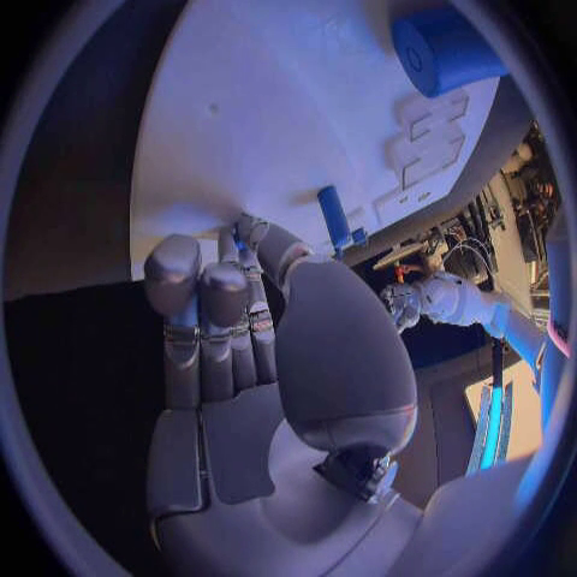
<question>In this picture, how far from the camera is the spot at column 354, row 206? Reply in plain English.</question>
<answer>Its depth is about 17.3cm.</answer>
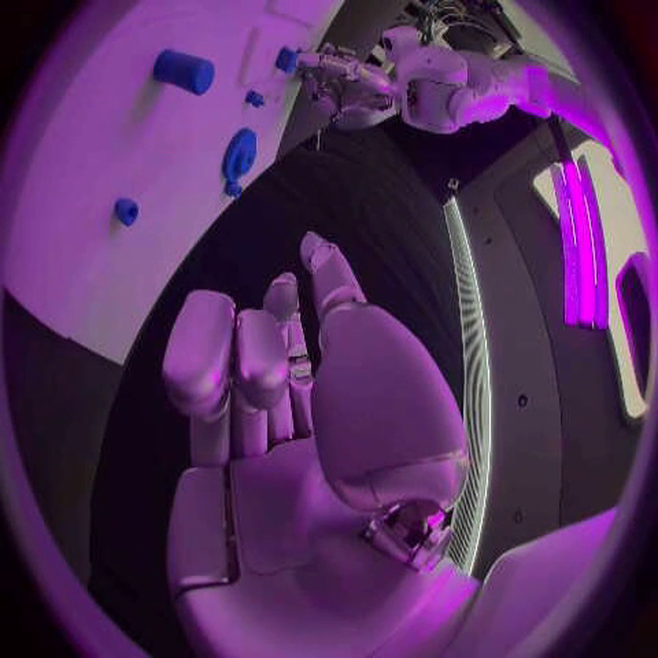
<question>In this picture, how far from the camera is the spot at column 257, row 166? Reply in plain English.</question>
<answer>Its depth is about 25.9cm.</answer>
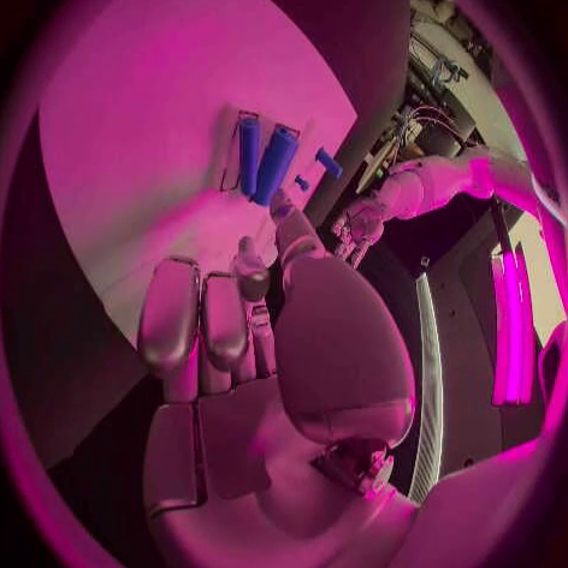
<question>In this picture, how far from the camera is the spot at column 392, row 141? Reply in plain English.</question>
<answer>Its depth is about 100.6cm.</answer>
